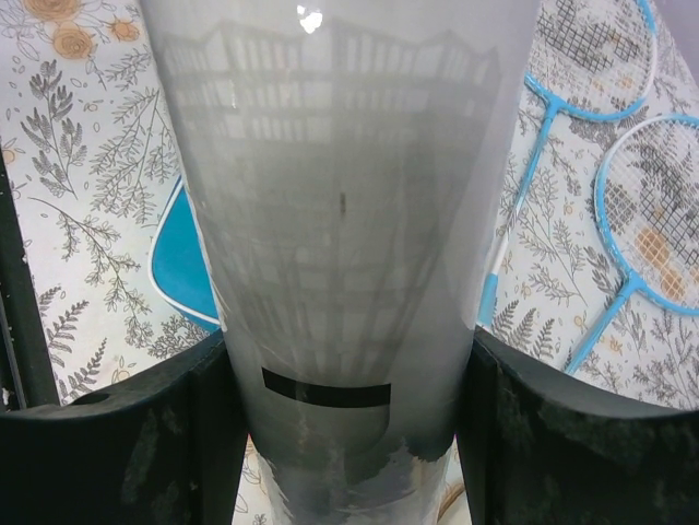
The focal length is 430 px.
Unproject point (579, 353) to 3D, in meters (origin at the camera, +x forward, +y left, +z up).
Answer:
(0.362, -0.193, -0.074)

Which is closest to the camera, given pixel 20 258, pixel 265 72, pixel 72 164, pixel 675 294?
pixel 265 72

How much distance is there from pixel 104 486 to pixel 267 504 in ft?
0.850

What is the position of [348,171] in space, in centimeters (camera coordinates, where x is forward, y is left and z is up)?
(6.2, 0.1, 1.4)

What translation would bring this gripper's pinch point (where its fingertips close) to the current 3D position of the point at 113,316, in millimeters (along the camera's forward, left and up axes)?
(138, 161, -14)

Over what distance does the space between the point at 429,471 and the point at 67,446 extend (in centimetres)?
8.7

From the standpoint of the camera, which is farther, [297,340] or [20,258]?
[20,258]

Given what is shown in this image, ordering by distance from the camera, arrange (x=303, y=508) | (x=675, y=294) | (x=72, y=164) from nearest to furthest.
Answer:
(x=303, y=508), (x=72, y=164), (x=675, y=294)

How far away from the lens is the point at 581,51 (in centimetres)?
46.4

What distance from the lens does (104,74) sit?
1.069 feet

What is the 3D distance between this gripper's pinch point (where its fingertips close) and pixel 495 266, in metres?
0.253

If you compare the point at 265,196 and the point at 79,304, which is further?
the point at 79,304

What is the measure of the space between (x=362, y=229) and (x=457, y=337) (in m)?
0.037

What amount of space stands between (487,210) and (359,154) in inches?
1.19

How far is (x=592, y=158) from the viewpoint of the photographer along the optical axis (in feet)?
1.419

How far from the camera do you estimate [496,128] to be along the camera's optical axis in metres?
0.070

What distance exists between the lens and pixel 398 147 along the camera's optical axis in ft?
0.202

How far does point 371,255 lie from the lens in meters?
0.070

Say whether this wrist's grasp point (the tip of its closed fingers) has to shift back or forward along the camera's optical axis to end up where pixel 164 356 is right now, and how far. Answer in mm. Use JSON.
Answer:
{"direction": "forward", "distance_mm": 140}

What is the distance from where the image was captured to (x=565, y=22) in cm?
46.9

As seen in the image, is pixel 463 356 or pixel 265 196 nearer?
pixel 265 196

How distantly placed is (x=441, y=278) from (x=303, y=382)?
1.33 inches

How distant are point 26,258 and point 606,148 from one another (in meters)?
0.520

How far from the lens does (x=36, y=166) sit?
0.976ft

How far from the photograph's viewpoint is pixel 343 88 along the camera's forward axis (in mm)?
57

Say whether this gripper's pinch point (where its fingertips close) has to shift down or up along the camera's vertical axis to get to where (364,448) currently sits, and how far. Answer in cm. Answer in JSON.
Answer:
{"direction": "down", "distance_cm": 2.1}

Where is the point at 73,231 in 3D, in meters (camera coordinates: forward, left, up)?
(0.293, 0.194, 0.025)
